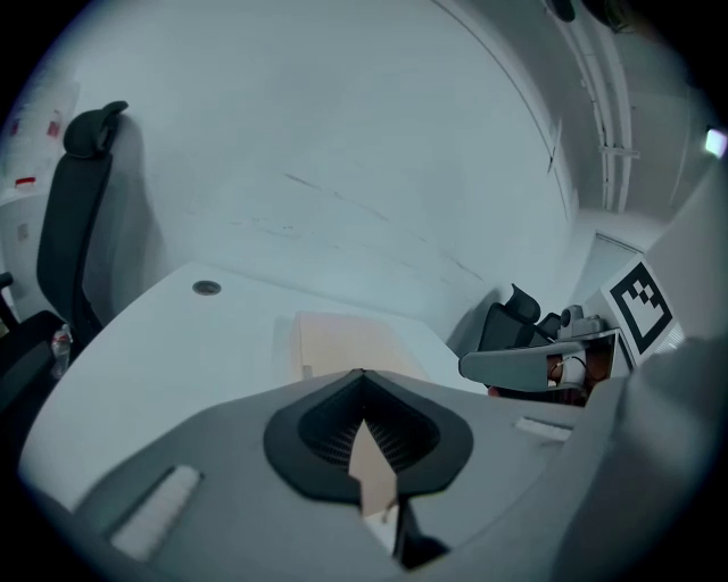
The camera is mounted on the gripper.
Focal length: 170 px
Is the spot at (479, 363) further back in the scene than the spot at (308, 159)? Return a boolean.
False
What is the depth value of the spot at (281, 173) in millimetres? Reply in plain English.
In camera coordinates, the spot at (281, 173) has a depth of 383 mm.
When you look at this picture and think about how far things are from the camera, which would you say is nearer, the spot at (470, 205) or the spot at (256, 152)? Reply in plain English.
Of the spot at (470, 205) and the spot at (256, 152), the camera is closer to the spot at (256, 152).
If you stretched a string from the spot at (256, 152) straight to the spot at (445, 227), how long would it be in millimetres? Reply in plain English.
The distance separating the spot at (256, 152) and the spot at (445, 227) is roughly 673 mm.
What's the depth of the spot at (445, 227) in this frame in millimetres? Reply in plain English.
By my estimate, the spot at (445, 227) is 618 mm from the camera.
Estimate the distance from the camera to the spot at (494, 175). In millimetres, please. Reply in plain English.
The spot at (494, 175) is at a depth of 583 mm.
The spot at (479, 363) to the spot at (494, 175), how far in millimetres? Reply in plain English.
The straight-line distance between the spot at (479, 363) and the spot at (494, 175) is 881 mm.
